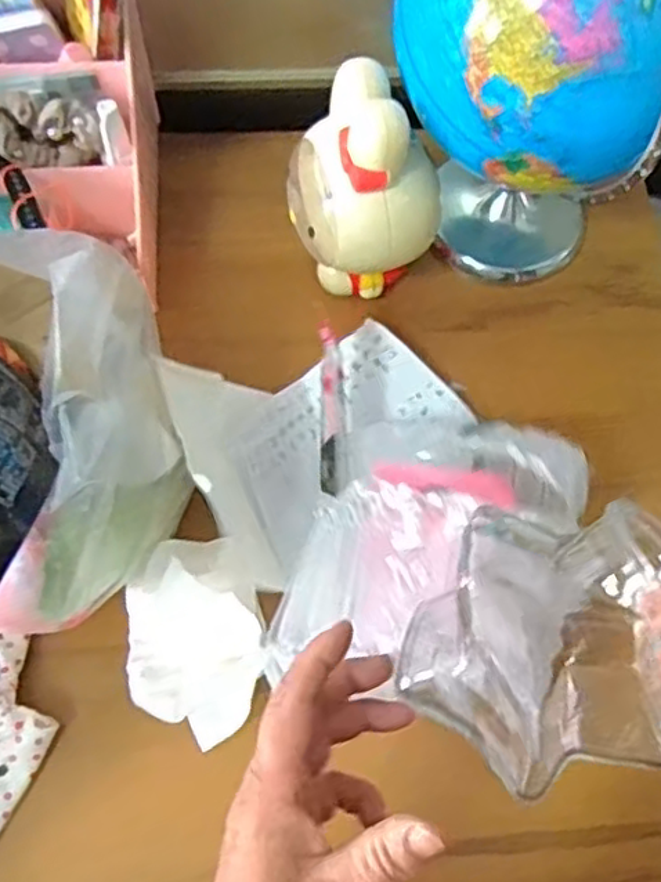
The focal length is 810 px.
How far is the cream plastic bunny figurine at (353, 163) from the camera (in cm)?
62.4
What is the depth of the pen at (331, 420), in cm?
57.5
